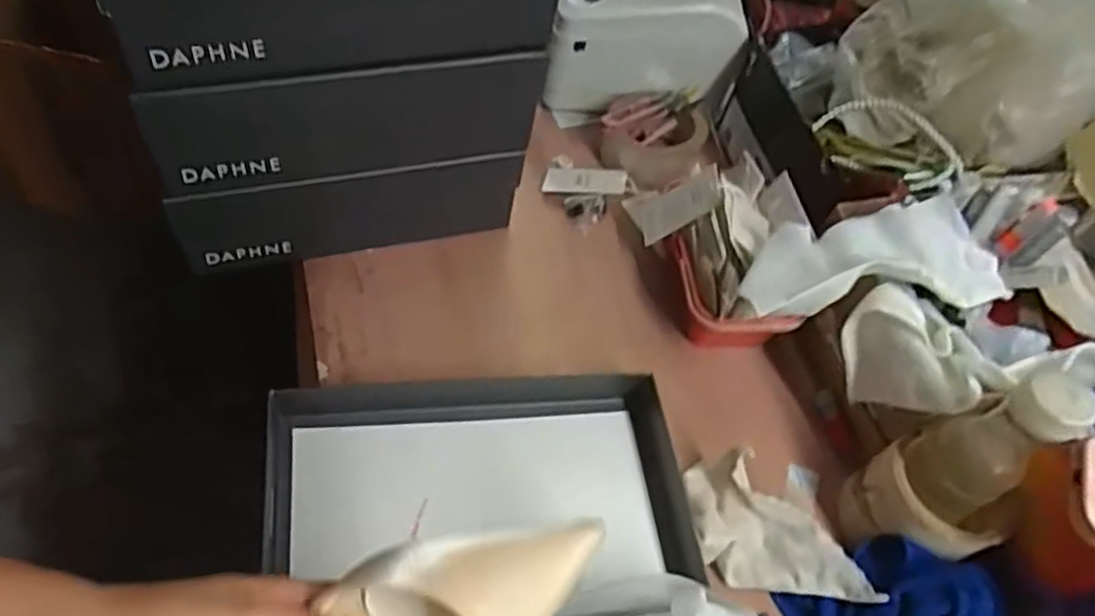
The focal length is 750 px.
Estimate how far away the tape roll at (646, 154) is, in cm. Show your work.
Edges: (597, 142), (706, 142)
True span ≈ 11.2 cm
Apparent span = 706 − 597 = 109 px
Depth = focal length × true span / apparent span = 750 × 11.2 / 109 = 77.1 cm
